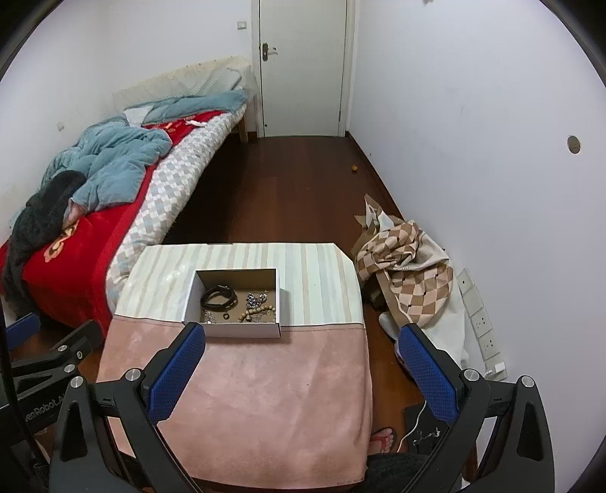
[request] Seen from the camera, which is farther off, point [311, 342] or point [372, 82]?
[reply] Point [372, 82].
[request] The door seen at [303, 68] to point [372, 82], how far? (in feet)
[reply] About 2.5 ft.
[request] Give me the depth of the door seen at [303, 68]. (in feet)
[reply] About 5.4 ft.
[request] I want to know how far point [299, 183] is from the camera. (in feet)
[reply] About 5.2 ft.
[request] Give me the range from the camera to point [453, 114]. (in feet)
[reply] About 2.1 ft.
